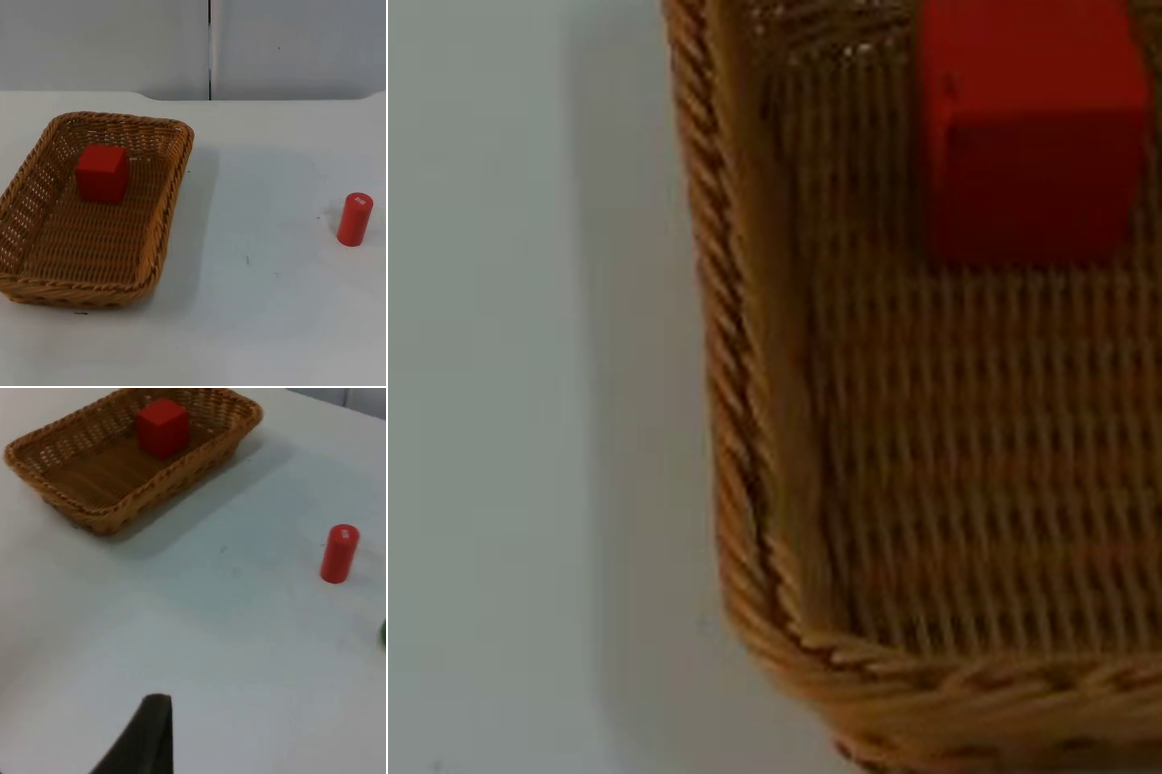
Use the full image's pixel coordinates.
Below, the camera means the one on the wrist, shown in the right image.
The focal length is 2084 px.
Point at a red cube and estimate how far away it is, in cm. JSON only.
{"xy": [1030, 121], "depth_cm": 50.5}
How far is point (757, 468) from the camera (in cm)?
44.1
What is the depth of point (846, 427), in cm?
51.4
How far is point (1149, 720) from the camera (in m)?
0.406
